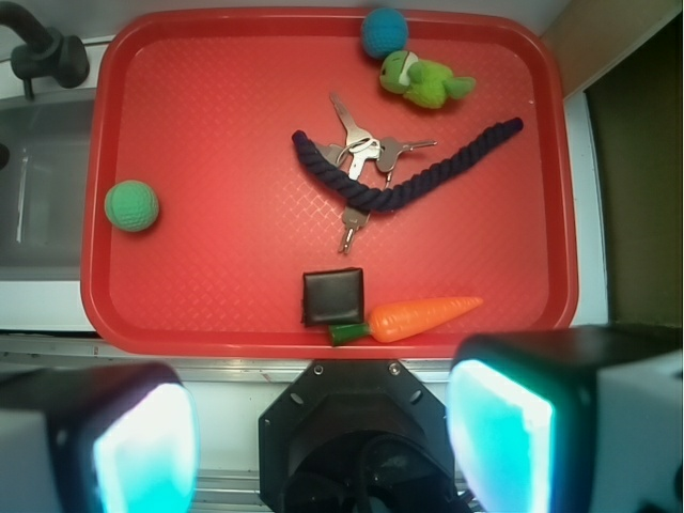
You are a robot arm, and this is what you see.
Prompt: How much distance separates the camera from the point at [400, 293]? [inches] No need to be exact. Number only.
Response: 12

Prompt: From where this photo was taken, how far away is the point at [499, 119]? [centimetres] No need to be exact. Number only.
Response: 31

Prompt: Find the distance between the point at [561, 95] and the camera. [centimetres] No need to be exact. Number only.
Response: 30

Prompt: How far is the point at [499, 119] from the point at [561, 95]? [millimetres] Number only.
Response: 61

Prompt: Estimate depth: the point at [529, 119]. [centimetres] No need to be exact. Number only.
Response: 31

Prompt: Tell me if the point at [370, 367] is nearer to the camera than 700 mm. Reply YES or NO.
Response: YES.

